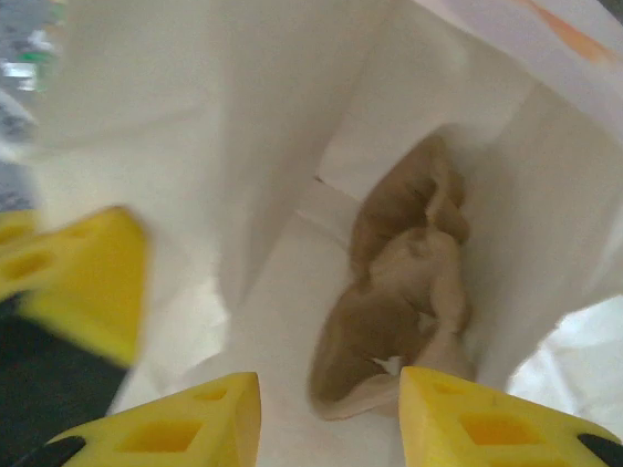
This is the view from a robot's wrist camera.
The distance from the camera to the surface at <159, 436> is 2.9 in.
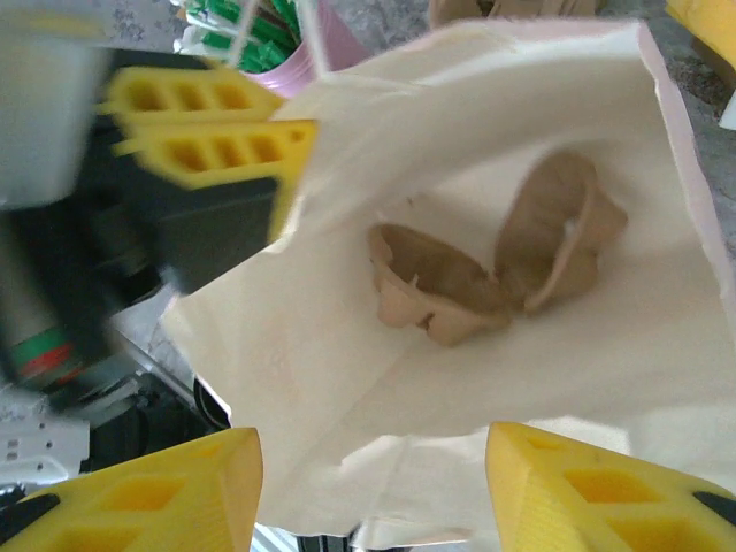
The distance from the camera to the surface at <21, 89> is 3.0 in.
